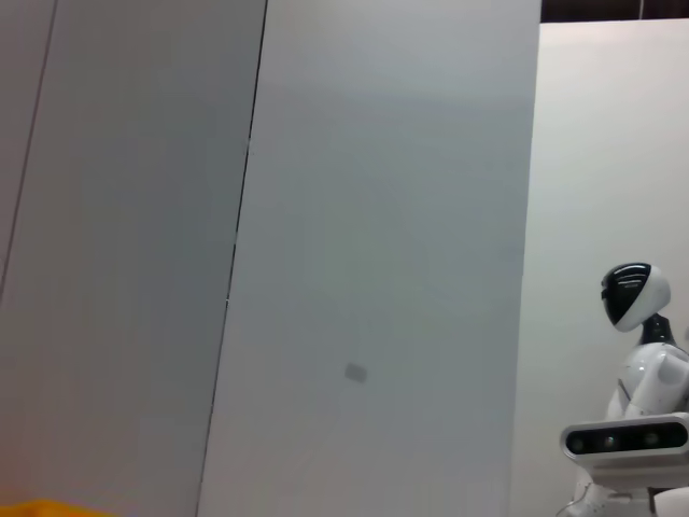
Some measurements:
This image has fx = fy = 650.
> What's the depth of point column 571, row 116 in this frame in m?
2.91 m.
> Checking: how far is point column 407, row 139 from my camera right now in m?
0.93 m.
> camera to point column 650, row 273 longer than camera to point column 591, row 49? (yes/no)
No.
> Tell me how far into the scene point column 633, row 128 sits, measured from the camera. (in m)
2.84 m.
